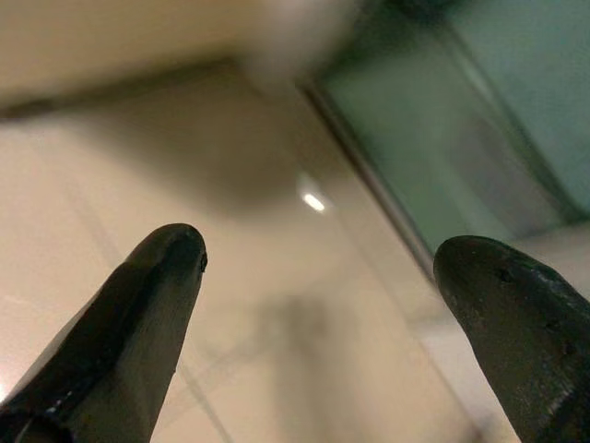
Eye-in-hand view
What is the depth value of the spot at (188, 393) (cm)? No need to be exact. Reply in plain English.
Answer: The z-distance from the camera to the spot at (188, 393) is 69 centimeters.
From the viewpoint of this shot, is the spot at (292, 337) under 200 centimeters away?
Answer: yep
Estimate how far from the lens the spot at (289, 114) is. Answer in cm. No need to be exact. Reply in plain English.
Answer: Measured from the camera, the spot at (289, 114) is 95 centimeters away.
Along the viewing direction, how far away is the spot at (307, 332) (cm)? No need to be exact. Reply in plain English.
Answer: Relative to the camera, the spot at (307, 332) sits at a depth of 81 centimeters.
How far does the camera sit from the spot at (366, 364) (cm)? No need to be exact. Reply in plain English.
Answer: Looking through the camera, the spot at (366, 364) is about 83 centimeters away.
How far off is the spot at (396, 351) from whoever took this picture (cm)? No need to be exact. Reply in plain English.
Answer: The depth of the spot at (396, 351) is 86 centimeters.
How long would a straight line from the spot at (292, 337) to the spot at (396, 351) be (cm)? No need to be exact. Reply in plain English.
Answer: From the spot at (292, 337) to the spot at (396, 351) it is 26 centimeters.
